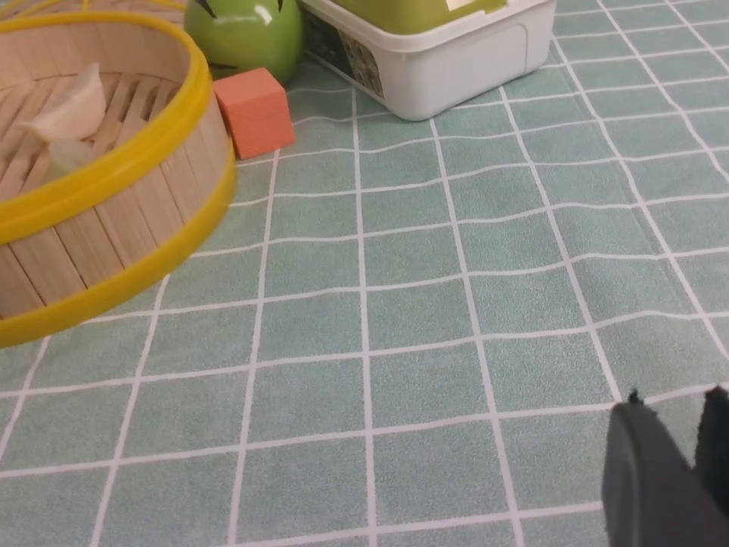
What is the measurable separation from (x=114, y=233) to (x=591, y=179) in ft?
0.790

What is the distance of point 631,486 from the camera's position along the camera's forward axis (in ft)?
0.280

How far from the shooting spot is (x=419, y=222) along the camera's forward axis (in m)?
0.357

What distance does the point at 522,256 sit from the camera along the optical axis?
327mm

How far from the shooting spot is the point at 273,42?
0.442 meters

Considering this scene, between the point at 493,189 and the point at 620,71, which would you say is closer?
the point at 493,189

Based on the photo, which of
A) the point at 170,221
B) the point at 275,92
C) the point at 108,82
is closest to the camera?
the point at 170,221

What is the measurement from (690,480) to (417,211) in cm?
28.5

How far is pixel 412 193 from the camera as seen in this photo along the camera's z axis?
1.237 feet

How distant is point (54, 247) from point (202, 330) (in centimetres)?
7.1

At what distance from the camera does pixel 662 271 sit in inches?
12.09

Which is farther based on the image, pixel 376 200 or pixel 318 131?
pixel 318 131

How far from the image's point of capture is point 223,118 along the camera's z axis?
41.3 cm

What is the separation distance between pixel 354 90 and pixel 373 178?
4.19 inches

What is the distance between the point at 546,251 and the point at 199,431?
0.580 ft

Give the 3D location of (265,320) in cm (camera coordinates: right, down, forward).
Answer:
(-4.5, 2.2, 31.9)

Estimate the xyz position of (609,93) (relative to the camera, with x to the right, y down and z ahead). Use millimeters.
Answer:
(152, -112, 425)

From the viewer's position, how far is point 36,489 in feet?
0.880

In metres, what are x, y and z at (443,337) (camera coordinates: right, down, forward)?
(0.034, 0.028, 0.297)

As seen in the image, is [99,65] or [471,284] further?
[99,65]

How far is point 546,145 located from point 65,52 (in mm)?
313

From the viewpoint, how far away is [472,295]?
0.312 meters

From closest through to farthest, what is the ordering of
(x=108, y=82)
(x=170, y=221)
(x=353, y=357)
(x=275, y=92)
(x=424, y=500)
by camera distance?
(x=424, y=500) < (x=353, y=357) < (x=170, y=221) < (x=275, y=92) < (x=108, y=82)
